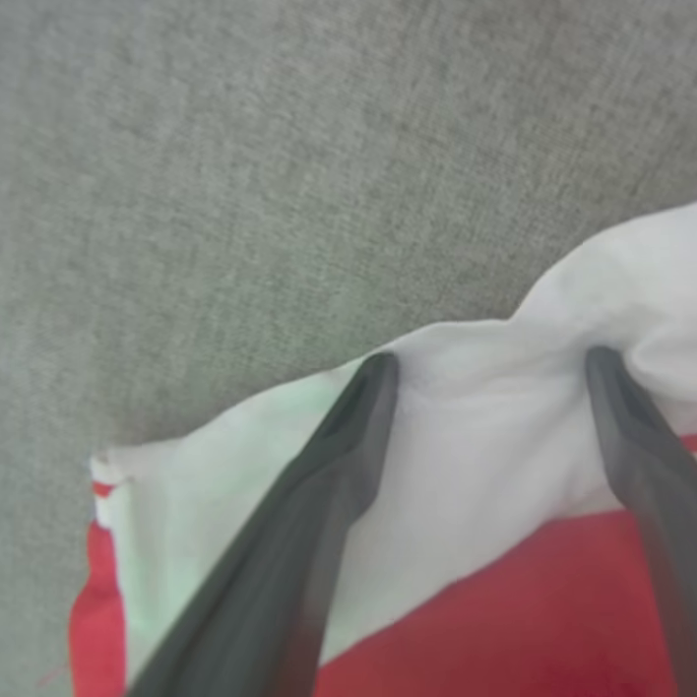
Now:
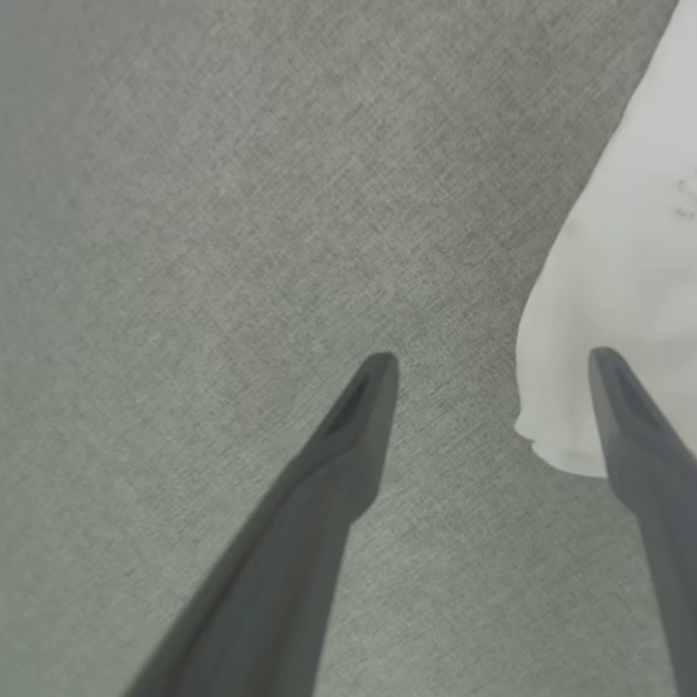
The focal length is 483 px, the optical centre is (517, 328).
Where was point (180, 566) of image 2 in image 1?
out of view
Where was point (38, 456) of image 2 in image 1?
out of view
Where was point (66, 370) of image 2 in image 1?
out of view
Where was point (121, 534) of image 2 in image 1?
out of view
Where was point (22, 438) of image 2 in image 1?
out of view
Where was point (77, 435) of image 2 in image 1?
out of view
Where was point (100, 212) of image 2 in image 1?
out of view
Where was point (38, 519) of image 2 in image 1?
out of view
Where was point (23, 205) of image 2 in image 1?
out of view
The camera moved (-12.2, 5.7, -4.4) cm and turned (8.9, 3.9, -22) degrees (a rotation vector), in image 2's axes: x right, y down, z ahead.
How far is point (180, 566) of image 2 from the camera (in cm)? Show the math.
Same point in image 1: out of view, so can't triangulate
Depth ≈ 17.4 cm
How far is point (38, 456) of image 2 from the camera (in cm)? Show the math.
Same point in image 1: out of view, so can't triangulate
Depth ≈ 17.9 cm
